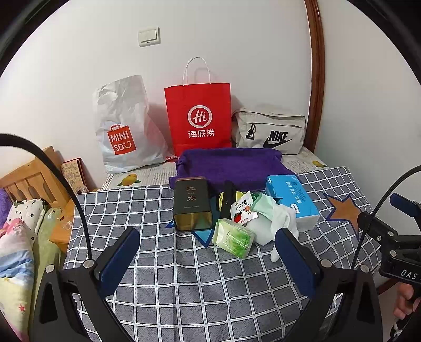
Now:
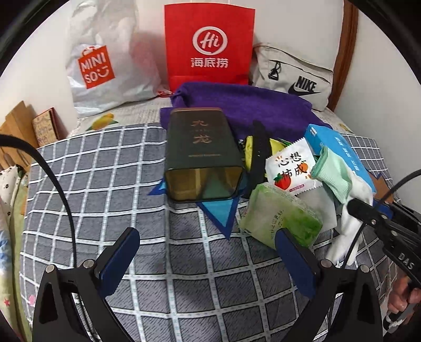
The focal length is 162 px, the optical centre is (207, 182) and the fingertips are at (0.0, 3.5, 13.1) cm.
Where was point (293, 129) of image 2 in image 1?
[257, 180]
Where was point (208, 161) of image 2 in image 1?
[194, 210]
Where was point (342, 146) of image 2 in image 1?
[290, 187]
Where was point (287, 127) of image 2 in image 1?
[252, 180]
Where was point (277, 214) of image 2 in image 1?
[227, 233]
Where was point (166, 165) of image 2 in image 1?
[173, 212]
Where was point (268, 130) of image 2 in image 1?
[236, 185]
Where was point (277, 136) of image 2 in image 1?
[243, 188]
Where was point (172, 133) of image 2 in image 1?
[176, 194]
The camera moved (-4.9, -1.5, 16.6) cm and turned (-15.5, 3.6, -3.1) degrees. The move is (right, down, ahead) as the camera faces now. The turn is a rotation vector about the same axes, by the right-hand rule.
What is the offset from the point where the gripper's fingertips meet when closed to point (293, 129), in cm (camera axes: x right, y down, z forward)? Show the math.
Match in image 1: (257, 180)
Lens distortion: too large to triangulate
Depth by eye ≈ 25.6 cm
Right of the camera ≈ 15.8 cm
Down from the camera ≈ -9.9 cm
From the fingertips = (right, down, depth) - fingertips = (15.8, -9.9, 25.6) - (0.0, 3.5, 13.1) = (15.8, -13.4, 12.5) cm
Between the fingers? no
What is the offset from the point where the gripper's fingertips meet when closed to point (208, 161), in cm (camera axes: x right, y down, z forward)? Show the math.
Match in image 1: (194, 210)
Lens distortion: small
With the camera's turn undone = (194, 210) rotated by (15.5, -3.6, 3.1) degrees = (183, 165)
Shift in x = 183 - 208 = -25 px
Pixels from centre = 183 - 207 = -24 px
Depth = (focal length · move right - pixels from centre · move ahead) / shift = (162 · (-4.9) - (-24) · 16.6) / (-25) = (-793.8 - (-398.4)) / (-25) = -395.4 / (-25) = 15.8 cm
Right of the camera = (x - centre x) · depth / focal length = (208 - 207) · 15.8 / 162 = 0.1 cm
Down from the camera = (y - centre y) · depth / focal length = (161 - 182) · 15.8 / 162 = -2.0 cm
From the fingertips = (right, down, depth) - fingertips = (0.1, -2.0, 15.8) - (0.0, 3.5, 13.1) = (0.1, -5.5, 2.7) cm
Between the fingers? no
